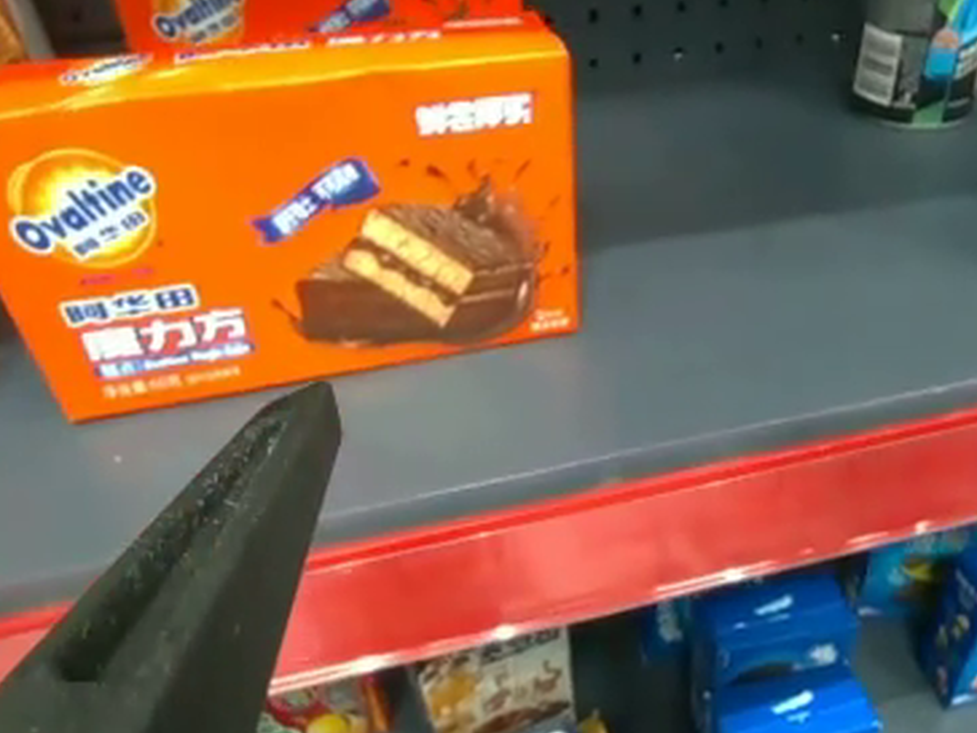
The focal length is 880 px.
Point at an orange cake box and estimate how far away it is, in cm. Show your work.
Pixel: (267, 216)
Edge pixels: (238, 49), (271, 385)
Apparent size = sqrt((271 - 238)^2 + (385 - 49)^2) = 338 px
Physical size: about 10.2 cm
Depth = focal length * physical size / apparent size = 880 * 10.2 / 338 = 26.6 cm
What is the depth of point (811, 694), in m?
0.530
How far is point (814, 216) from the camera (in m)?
0.387
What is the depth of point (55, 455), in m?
0.274
